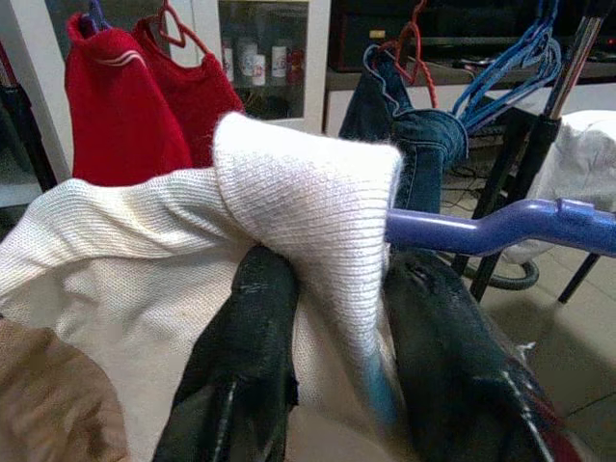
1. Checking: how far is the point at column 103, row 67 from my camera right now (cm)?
41.9 centimetres
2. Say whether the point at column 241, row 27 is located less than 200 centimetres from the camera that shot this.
Yep
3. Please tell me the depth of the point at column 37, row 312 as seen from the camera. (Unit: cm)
12.5 centimetres
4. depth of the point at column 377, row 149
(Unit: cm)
7.7 centimetres
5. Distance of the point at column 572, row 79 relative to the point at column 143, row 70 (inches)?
20.1 inches
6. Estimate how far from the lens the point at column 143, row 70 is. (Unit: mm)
394 millimetres
